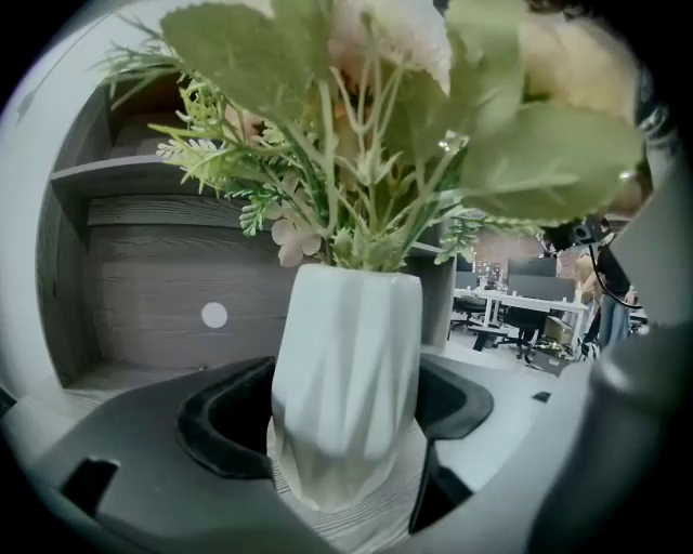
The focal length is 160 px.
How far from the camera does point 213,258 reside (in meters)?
0.234

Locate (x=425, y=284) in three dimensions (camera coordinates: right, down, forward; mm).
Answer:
(237, 23, 466)

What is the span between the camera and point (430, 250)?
1.115 feet

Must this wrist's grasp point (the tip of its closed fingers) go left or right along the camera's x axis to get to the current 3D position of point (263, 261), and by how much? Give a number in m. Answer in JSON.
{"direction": "left", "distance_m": 0.159}

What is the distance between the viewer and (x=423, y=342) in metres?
0.457

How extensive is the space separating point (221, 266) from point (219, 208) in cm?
10.2

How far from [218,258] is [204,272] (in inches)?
1.36

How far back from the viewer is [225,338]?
24.8 centimetres

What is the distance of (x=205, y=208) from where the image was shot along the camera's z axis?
216 millimetres

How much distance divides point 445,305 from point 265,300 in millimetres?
442

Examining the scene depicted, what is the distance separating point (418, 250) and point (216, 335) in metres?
0.443

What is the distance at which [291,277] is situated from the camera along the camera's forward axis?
30.9cm

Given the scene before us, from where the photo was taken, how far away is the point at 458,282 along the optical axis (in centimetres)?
191.1

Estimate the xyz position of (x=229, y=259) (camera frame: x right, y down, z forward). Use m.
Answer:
(-0.204, -0.030, 0.248)

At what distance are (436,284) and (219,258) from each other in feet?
1.695

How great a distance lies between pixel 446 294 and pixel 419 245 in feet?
0.619

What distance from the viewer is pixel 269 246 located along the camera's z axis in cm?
28.3

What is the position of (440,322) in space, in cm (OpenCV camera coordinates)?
(26.6, 13.3, 41.9)

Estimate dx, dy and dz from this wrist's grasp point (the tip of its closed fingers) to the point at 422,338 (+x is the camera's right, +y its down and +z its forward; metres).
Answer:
(0.228, 0.137, 0.351)

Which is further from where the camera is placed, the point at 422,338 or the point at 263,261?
the point at 422,338

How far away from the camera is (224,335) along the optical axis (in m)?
0.247
